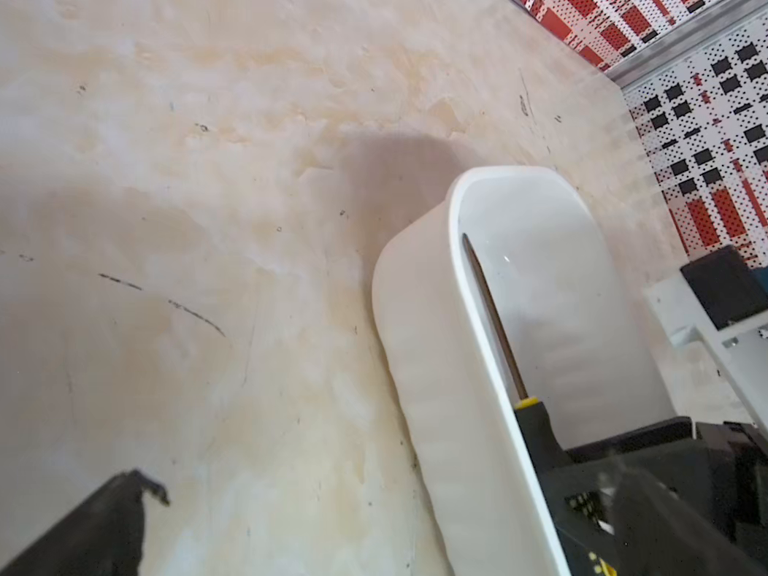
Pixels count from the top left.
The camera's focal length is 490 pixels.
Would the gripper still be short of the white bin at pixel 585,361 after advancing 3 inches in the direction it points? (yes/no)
Yes.
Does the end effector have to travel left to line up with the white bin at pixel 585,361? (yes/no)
No.
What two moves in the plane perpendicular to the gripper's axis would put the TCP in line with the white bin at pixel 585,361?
5.3 inches right; 4.7 inches down.
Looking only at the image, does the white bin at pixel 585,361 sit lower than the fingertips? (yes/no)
No.
